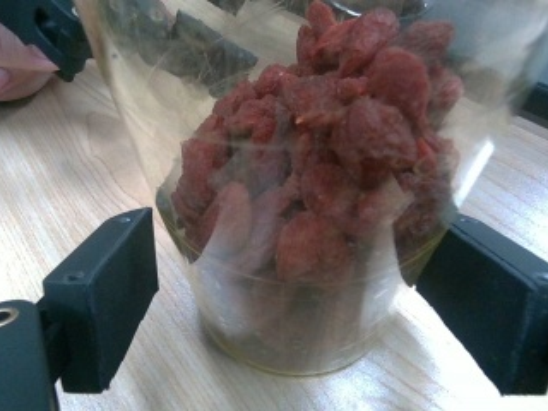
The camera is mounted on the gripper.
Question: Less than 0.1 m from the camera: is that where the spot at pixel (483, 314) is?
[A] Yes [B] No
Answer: A

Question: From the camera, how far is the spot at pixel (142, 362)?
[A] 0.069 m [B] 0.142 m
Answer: B

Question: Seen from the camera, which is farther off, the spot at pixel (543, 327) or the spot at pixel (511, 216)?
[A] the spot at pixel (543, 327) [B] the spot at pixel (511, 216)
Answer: B

